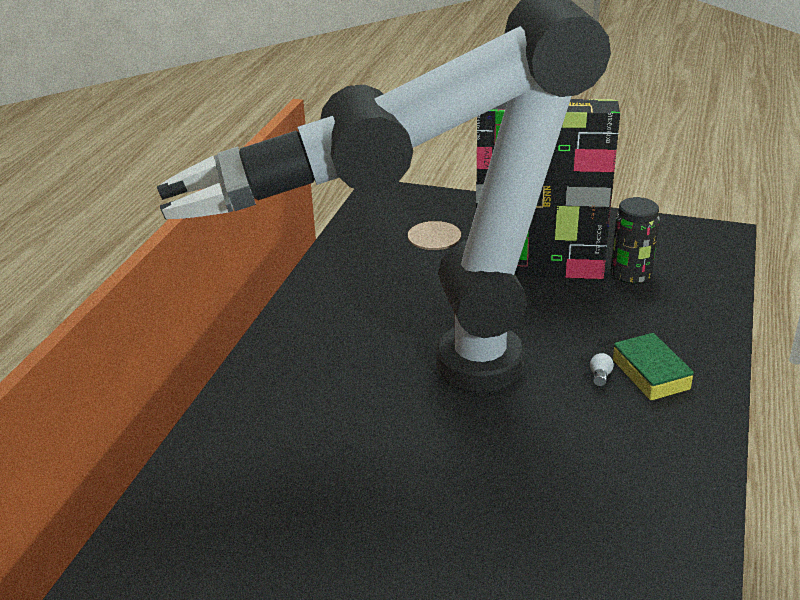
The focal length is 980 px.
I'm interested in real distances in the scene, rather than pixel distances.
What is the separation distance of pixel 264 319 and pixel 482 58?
55.7 centimetres

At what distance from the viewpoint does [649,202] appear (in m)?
1.47

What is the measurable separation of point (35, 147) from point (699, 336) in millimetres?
2748

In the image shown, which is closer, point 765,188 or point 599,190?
point 599,190

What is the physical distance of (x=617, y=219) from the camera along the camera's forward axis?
146.6 centimetres

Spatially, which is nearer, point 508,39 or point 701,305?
point 508,39

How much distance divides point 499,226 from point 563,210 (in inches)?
11.75

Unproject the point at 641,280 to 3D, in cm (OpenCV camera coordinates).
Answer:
(36.9, -3.0, 149.7)

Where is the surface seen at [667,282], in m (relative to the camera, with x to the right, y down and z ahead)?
(0.411, -0.027, 1.505)

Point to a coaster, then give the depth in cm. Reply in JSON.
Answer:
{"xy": [434, 235], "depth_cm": 163.7}

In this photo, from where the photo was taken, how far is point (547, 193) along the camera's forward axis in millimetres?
1447

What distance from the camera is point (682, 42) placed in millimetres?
4140

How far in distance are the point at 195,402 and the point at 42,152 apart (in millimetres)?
2423

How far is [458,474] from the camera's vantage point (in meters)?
1.17

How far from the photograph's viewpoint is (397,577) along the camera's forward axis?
1047 millimetres

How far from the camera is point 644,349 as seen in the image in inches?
51.84

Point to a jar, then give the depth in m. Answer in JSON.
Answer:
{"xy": [635, 240], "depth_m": 1.457}

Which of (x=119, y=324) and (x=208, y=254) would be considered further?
(x=208, y=254)

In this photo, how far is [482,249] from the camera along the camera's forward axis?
1212 millimetres
